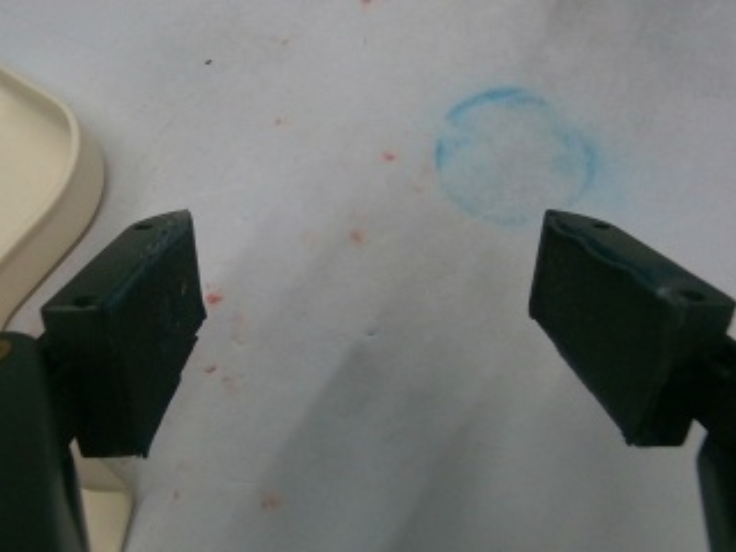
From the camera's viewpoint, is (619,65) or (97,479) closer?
(97,479)

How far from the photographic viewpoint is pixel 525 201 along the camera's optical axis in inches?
5.75

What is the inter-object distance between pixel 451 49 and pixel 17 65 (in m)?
0.18

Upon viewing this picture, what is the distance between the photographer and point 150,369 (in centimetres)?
8.4

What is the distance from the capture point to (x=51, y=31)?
20.6cm

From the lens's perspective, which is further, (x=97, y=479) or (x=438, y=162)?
(x=438, y=162)

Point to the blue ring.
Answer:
[511, 152]

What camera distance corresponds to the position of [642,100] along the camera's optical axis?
154mm

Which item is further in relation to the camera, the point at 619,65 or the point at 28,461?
the point at 619,65

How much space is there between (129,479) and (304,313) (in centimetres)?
6.4

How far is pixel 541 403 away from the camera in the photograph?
124mm

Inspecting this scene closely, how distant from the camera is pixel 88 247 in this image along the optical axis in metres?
0.16

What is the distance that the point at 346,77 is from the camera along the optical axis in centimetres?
17.3

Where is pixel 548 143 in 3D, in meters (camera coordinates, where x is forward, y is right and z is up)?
(0.152, 0.054, 0.040)

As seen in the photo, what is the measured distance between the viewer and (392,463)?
0.12 meters

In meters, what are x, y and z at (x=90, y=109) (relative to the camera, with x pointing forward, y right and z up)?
(0.184, -0.106, 0.064)

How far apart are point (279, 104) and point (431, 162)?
5.9cm

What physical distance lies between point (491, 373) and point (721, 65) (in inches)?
4.68
